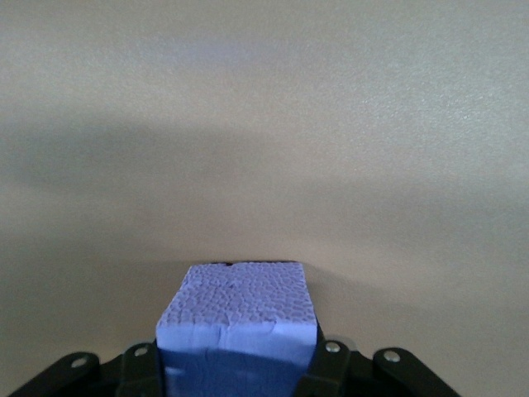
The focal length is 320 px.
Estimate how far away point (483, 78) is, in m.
0.147
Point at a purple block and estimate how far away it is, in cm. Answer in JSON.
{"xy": [237, 328], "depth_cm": 10.6}
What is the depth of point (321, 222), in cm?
16.5
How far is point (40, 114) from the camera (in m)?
0.158
